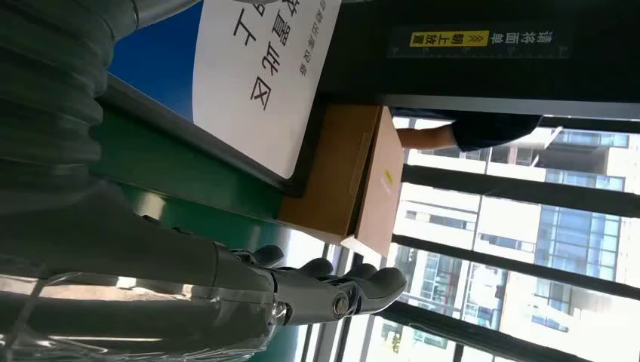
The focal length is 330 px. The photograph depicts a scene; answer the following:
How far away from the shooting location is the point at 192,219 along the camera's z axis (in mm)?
373

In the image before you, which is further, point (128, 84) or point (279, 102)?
point (279, 102)

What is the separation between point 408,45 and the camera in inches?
17.71

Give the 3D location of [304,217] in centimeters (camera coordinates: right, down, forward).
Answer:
(-2.2, 4.9, 48.6)

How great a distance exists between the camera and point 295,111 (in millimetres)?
438

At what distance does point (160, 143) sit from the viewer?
294 millimetres

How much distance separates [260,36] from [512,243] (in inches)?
121.42

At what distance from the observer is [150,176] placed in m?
0.30

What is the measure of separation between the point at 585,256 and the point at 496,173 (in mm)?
938

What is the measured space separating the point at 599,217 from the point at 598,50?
294.6 centimetres

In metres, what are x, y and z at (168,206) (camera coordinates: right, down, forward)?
(-0.157, 0.022, 0.337)

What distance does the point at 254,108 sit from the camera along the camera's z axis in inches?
14.17

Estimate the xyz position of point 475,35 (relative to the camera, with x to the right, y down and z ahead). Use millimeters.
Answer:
(202, -194, 418)

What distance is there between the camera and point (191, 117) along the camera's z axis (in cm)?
28.5

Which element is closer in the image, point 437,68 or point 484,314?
point 437,68

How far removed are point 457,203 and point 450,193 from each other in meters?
0.12

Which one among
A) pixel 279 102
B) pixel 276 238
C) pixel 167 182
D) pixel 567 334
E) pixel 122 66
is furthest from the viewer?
pixel 567 334

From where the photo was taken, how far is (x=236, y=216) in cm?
44.4

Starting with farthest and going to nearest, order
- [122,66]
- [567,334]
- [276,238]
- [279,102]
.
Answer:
1. [567,334]
2. [276,238]
3. [279,102]
4. [122,66]

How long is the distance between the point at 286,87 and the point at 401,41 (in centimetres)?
18.2

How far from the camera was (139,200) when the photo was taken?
12.05 inches

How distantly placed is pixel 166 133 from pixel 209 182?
0.304ft

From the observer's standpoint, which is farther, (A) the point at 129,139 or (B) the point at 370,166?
(B) the point at 370,166
